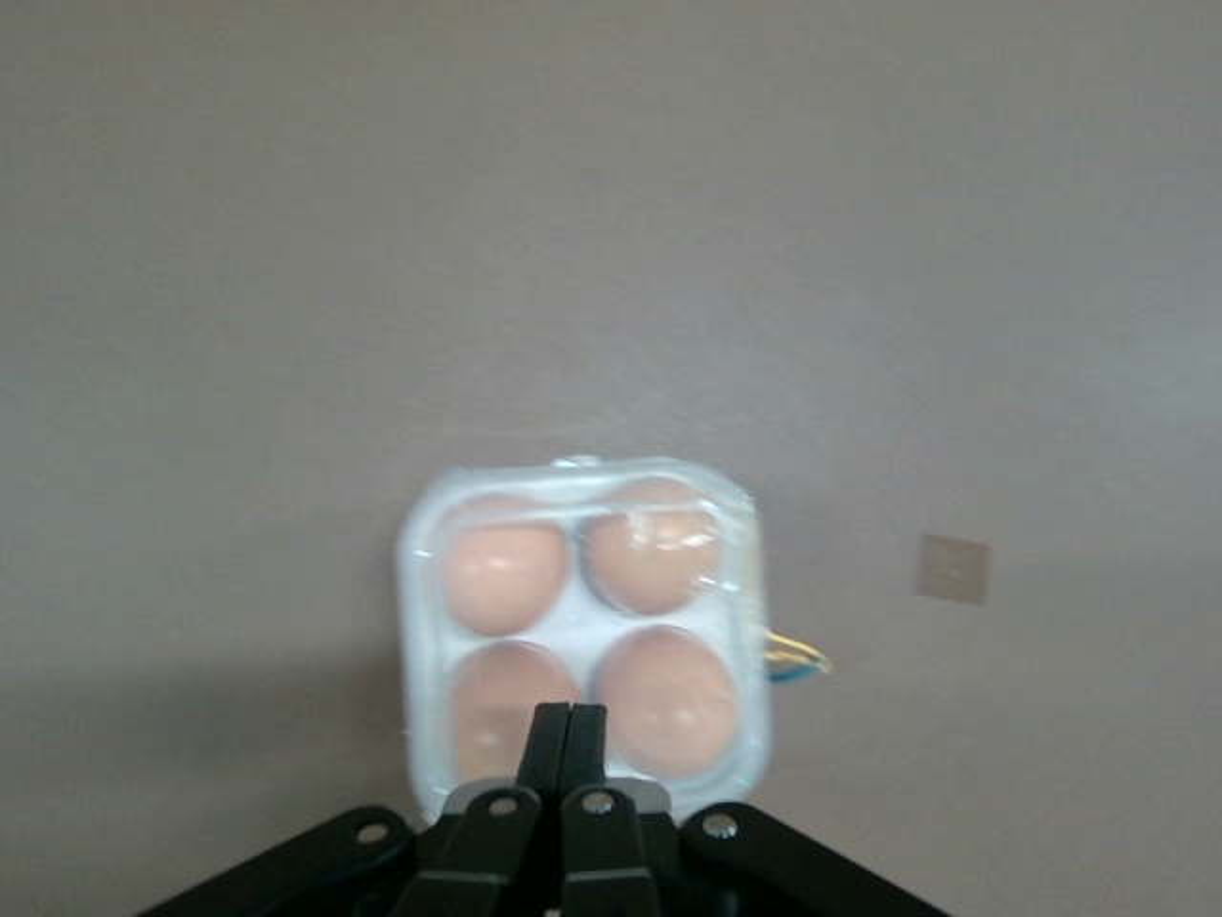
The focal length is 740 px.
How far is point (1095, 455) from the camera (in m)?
0.29
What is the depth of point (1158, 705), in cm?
29.0
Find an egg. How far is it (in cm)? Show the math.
Pixel: (669, 692)
Edge pixels: (653, 628), (684, 776)
Size in the image = sqrt((684 - 653)**2 + (776 - 628)**2) = 151 px
True size ~ 4.2 cm
Distance = focal length * true size / size in the image = 740 * 4.2 / 151 = 20.6 cm
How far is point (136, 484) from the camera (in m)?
0.24
